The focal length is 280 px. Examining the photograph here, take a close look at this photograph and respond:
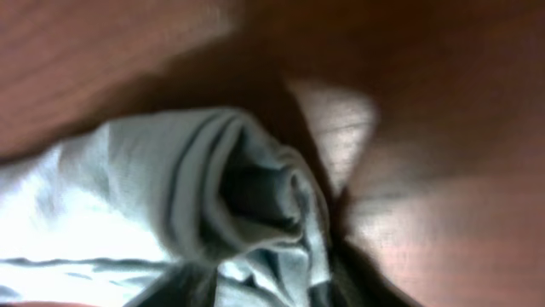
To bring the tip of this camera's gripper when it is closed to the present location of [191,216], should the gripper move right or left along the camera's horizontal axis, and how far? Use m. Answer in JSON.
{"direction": "left", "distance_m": 0.022}

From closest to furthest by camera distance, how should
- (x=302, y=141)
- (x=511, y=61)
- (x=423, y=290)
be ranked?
(x=511, y=61)
(x=302, y=141)
(x=423, y=290)

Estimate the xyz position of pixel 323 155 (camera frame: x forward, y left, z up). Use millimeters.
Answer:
(71, -14, -1)

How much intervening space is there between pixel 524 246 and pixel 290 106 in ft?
0.24

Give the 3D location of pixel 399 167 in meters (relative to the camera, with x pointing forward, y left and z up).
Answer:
(0.067, -0.032, -0.004)

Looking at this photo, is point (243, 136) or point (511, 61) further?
point (243, 136)

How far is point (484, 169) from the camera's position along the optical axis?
2.43 inches

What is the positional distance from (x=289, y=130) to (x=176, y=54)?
3.1 centimetres

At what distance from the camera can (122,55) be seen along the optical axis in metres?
0.07

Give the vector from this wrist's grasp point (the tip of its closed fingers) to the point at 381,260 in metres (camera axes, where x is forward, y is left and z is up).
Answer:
(0.001, -0.039, -0.003)

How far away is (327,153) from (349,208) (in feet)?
0.07

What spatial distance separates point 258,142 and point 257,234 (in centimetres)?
2.8

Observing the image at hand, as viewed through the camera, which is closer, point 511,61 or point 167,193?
point 511,61

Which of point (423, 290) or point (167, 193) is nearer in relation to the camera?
point (167, 193)

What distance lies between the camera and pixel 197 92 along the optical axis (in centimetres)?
6.8

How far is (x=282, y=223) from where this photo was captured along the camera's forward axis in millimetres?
81

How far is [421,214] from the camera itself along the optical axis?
0.08 m

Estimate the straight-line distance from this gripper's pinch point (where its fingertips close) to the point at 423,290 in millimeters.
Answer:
60

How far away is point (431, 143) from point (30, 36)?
0.10 m

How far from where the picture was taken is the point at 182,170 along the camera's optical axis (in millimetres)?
76

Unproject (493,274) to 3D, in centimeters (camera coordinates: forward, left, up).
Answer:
(8.5, -7.0, -3.8)

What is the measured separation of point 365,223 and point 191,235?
52 millimetres

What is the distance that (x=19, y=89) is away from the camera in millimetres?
83

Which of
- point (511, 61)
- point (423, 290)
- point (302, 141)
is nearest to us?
point (511, 61)

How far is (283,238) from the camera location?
8.0cm

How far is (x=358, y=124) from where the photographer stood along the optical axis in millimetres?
63
